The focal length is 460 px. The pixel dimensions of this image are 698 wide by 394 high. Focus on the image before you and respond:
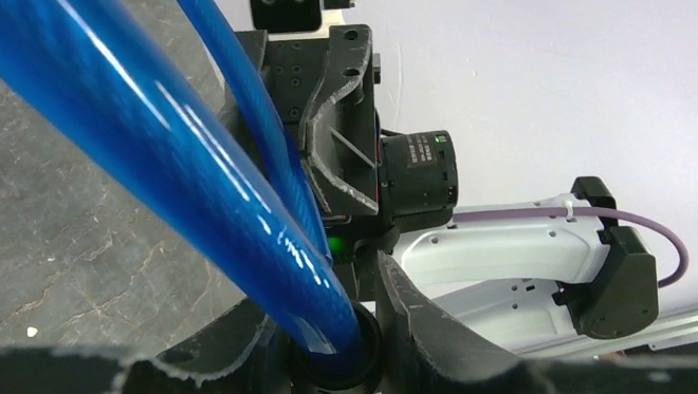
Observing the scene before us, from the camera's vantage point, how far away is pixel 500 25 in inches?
26.96

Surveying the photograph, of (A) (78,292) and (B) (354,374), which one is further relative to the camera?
(A) (78,292)

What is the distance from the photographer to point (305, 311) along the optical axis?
80 mm

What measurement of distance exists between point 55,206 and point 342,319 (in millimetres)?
343

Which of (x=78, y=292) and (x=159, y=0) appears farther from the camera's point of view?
(x=159, y=0)

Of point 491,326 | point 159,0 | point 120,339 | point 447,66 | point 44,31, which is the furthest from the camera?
point 447,66

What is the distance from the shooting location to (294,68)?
0.24 m

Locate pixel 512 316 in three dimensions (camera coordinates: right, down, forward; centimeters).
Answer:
(15.1, 11.1, 42.0)

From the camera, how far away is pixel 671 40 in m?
0.66

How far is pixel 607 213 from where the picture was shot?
364 millimetres

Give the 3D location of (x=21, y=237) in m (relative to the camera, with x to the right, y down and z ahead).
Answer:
(-0.227, 0.028, 0.313)

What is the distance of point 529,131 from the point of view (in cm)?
71.7

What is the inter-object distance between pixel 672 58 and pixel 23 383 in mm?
830

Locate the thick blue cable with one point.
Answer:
(154, 112)

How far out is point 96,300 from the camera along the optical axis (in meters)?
0.35

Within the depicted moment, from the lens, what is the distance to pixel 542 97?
702 mm

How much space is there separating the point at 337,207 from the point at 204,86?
0.54 meters

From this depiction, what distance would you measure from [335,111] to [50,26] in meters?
0.17

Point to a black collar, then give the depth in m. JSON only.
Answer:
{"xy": [332, 376], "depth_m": 0.100}
